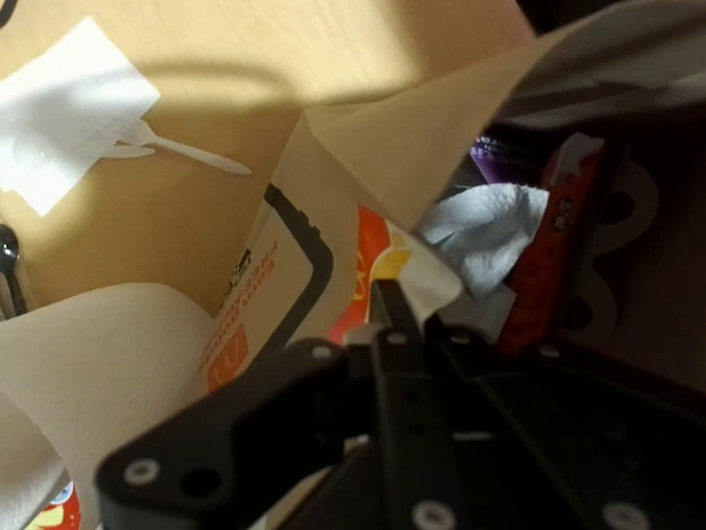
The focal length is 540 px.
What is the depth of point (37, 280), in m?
0.537
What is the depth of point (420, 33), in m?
0.479
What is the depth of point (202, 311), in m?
0.522
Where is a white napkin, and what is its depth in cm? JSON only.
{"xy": [58, 110], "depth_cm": 51.8}
